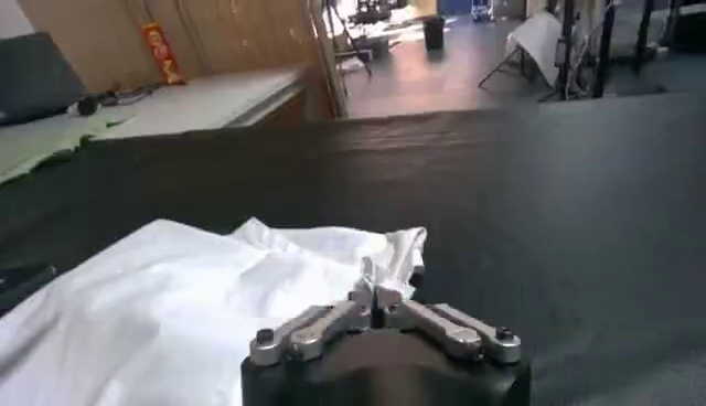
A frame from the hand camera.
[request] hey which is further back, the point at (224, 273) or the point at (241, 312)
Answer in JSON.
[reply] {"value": "point at (224, 273)"}
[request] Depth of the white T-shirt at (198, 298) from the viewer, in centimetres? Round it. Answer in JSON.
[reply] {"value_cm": 26}
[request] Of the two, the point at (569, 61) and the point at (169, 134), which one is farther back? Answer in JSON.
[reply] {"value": "point at (569, 61)"}
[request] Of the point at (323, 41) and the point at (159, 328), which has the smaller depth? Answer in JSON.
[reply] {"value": "point at (159, 328)"}
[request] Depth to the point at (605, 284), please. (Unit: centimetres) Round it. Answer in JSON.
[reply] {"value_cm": 22}
